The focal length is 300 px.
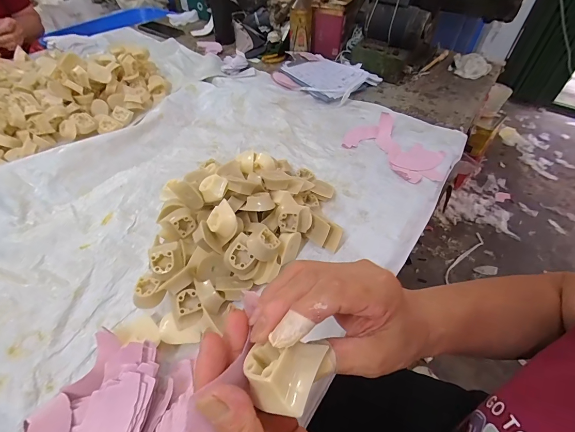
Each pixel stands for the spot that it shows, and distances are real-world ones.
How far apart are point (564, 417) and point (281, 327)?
0.580 feet

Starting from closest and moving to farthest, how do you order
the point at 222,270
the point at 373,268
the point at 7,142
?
the point at 373,268 → the point at 222,270 → the point at 7,142

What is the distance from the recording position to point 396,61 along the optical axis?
0.797 meters

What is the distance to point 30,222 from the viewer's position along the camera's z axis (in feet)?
1.558

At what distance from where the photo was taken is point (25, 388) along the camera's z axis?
1.090ft

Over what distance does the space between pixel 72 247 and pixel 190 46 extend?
31.62 inches

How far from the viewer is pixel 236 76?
0.821 metres

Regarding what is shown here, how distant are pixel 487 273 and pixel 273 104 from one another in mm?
1131

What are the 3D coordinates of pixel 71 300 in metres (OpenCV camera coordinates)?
(-0.289, 0.113, 0.400)

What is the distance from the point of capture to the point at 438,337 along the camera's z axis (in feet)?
0.743

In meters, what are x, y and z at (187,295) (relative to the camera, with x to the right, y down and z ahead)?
(-0.128, 0.102, 0.383)

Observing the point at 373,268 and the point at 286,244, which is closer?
the point at 373,268

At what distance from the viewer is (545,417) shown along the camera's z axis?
0.183m

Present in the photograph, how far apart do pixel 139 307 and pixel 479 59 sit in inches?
41.82

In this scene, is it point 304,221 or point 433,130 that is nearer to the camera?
point 304,221

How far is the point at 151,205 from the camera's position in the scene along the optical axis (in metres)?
0.521

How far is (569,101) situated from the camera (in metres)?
2.045

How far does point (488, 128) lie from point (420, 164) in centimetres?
103.4

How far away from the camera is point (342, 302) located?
170 mm

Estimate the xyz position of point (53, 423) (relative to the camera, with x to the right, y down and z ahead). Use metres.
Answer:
(-0.225, 0.200, 0.287)

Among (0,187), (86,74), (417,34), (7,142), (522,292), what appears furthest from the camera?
(417,34)

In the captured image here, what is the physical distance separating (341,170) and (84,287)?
0.466 metres

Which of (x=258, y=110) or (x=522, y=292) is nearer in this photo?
(x=522, y=292)
